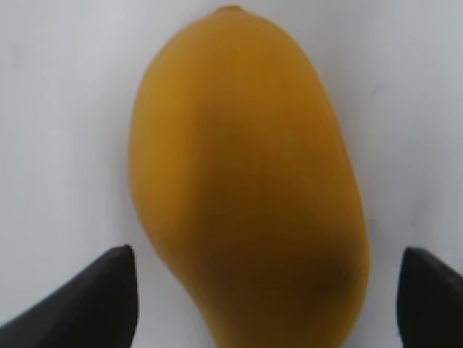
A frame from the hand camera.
tip-to-mango at x=246, y=174 offset:
left: 5 mm, up: 30 mm, forward: 8 mm
